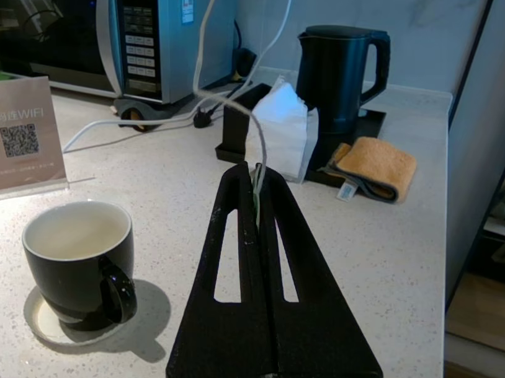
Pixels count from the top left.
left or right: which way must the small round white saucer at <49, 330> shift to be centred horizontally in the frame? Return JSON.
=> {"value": "right"}
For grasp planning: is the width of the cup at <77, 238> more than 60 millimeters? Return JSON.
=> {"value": true}
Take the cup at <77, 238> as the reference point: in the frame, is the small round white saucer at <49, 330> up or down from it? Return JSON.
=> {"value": "down"}
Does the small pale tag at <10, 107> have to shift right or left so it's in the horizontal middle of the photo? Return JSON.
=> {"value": "right"}
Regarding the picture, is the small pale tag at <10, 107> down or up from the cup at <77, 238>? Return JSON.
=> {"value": "up"}
